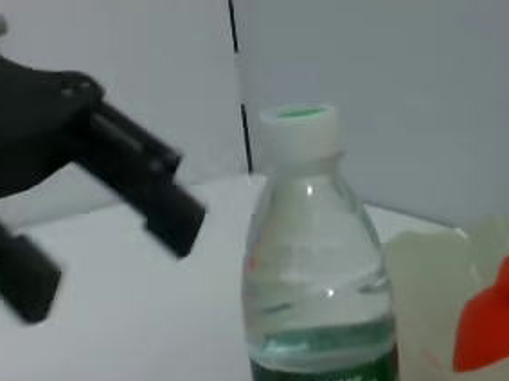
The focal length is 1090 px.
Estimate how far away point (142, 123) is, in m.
1.03
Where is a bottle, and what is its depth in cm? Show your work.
Position in the image: (317, 279)
Endpoints: (245, 327), (392, 314)
Size in the image = √((392 - 245)² + (327 - 314)²) = 148 px
Real size ≈ 5.9 cm
Depth = focal length × real size / size in the image = 1090 × 5.9 / 148 = 43.5 cm
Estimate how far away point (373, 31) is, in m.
0.88
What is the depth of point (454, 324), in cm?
61.5
